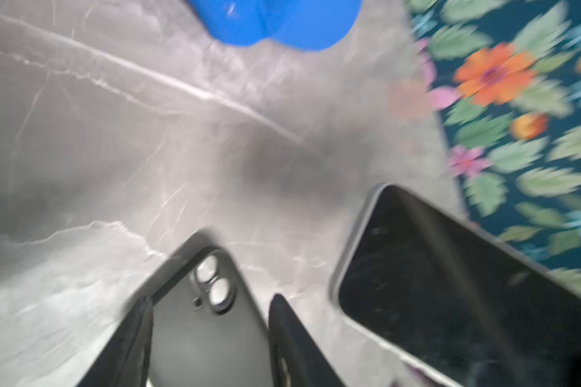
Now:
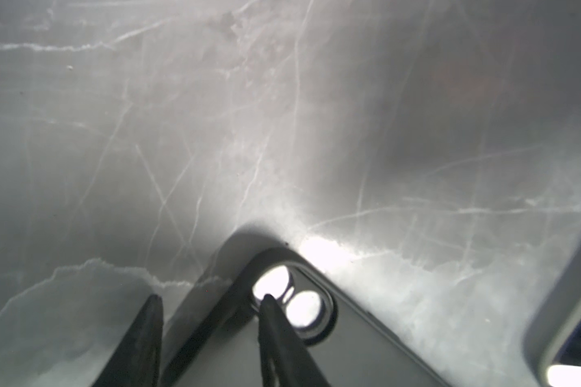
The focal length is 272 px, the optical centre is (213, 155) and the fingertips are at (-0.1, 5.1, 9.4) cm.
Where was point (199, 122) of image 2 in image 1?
[193, 167]
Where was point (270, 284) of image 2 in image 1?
[205, 270]
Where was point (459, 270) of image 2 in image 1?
[292, 291]
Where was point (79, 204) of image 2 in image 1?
[121, 187]
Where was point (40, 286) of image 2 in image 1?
[79, 229]
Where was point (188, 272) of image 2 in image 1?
[166, 249]
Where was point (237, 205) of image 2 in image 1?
[200, 217]
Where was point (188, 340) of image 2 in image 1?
[154, 294]
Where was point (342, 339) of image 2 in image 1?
[234, 316]
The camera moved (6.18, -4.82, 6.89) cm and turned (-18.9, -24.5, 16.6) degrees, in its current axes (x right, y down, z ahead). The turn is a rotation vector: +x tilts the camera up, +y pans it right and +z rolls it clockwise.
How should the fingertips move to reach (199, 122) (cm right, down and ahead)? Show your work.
Same point in image 1: (193, 167)
Lens distortion: small
Without the rotation = (193, 167) rotated by (18.9, 24.5, -16.6) degrees = (305, 60)
Shift in x = 305 - 199 = 106 px
Pixels from centre = 305 - 213 = 92 px
Depth = (focal length * move right - pixels from centre * move ahead) / shift = (272 * 6.18 - 92 * 6.89) / 106 = (1680.96 - 633.88) / 106 = 1047.08 / 106 = 9.9 cm
Right of the camera = (x - centre x) * depth / focal length = (199 - 213) * 9.9 / 272 = -0.5 cm
Down from the camera = (y - centre y) * depth / focal length = (122 - 155) * 9.9 / 272 = -1.2 cm
From the fingertips = (right, down, depth) - fingertips = (-0.5, -1.2, 9.9) - (-0.1, 5.1, 9.4) = (-0.4, -6.3, 0.5) cm
Between the fingers? no
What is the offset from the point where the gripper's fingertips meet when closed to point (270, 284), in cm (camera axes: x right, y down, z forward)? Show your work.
Same point in image 1: (205, 270)
Lens distortion: small
Without the rotation = (205, 270) rotated by (18.9, 24.5, -16.6) degrees = (345, 160)
Shift in y = 160 - 284 = -124 px
Pixels from centre = 160 - 155 = 5 px
Depth = (focal length * move down - pixels from centre * move ahead) / shift = (272 * (-4.82) - 5 * 6.89) / (-124) = (-1311.04 - 34.45) / (-124) = -1345.49 / (-124) = 10.9 cm
Right of the camera ~ 2.3 cm
Down from the camera ~ 4.8 cm
From the fingertips = (right, down, depth) - fingertips = (2.3, 4.8, 10.9) - (-0.1, 5.1, 9.4) = (2.4, -0.3, 1.5) cm
Between the fingers? maybe
